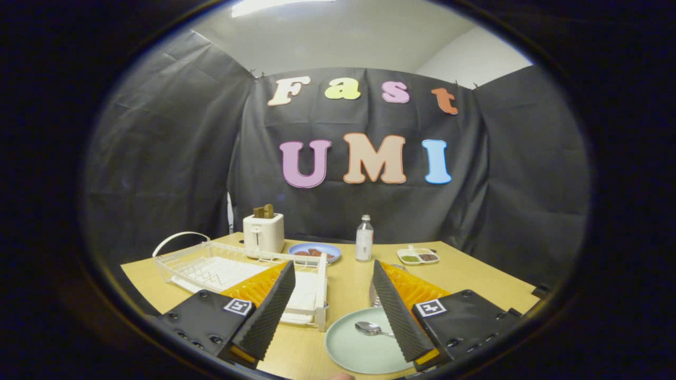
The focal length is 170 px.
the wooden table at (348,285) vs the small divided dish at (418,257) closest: the wooden table
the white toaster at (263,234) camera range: 521 millimeters
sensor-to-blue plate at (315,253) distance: 642 millimeters
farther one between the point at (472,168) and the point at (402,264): the point at (472,168)
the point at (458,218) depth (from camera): 921 millimeters
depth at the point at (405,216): 973 millimeters
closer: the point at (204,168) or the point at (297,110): the point at (204,168)
